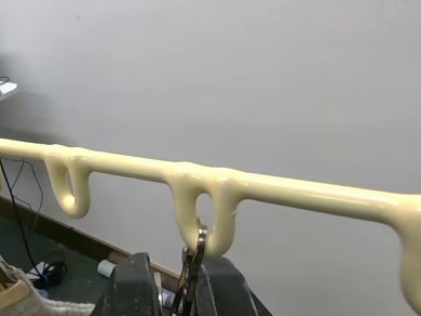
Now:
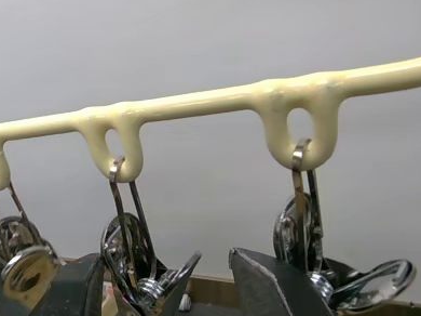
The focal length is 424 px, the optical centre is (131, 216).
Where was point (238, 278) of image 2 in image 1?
on the gripper
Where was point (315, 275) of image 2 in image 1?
on the gripper
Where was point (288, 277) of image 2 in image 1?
on the gripper
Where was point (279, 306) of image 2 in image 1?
on the gripper
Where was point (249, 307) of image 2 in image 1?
on the gripper
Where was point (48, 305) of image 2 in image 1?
on the gripper
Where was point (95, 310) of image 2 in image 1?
on the gripper
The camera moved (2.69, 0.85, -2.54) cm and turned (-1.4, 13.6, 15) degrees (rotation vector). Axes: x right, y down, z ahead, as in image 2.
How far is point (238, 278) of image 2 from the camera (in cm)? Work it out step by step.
Match in image 1: it moves with the camera, so can't triangulate
Depth ≈ 9.8 cm
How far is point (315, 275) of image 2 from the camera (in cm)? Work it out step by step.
Match in image 1: it moves with the camera, so can't triangulate
Depth ≈ 9.9 cm
